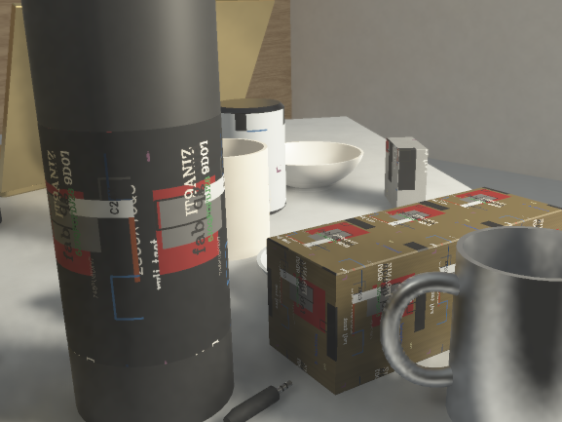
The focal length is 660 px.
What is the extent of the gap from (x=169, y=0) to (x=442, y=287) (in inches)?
7.14

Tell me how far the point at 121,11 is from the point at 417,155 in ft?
1.422

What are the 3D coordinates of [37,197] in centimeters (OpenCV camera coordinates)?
(-27.7, -1.6, 75.4)

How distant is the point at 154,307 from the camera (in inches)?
12.30

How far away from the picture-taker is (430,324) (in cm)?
39.3

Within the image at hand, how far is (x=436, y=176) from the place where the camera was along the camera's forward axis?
0.805 m

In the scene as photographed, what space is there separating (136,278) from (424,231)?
0.181m

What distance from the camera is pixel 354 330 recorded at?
0.359 m

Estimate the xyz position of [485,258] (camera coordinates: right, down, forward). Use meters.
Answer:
(0.109, 0.025, 0.353)

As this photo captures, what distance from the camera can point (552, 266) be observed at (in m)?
0.350

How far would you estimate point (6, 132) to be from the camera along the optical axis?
704 mm

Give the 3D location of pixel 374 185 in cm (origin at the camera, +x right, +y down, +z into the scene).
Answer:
(10.9, -2.9, 77.3)

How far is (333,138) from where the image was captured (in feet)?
3.400

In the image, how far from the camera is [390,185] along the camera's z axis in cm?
69.9

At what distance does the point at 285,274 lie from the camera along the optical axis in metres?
0.385

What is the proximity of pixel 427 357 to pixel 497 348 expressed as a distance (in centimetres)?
9.8

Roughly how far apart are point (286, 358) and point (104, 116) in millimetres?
194
